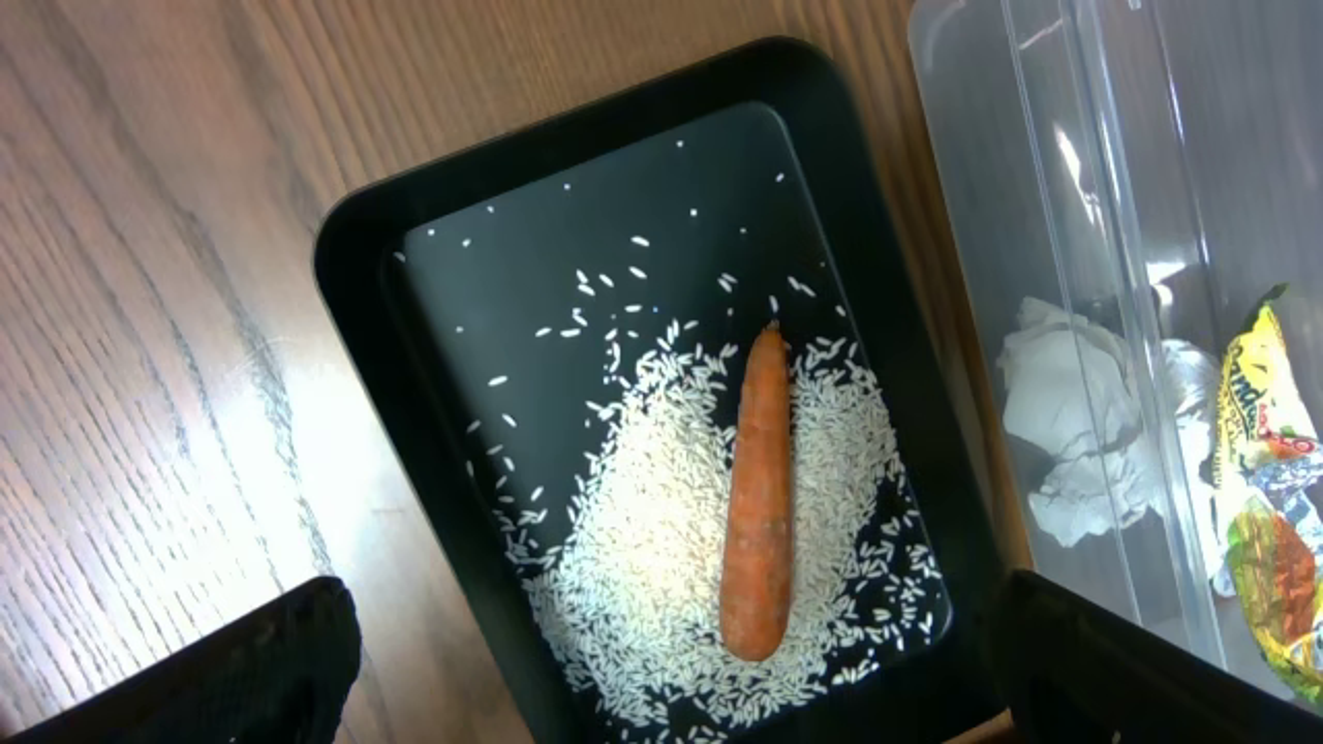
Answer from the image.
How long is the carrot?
13.0 centimeters

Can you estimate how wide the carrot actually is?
2.2 centimeters

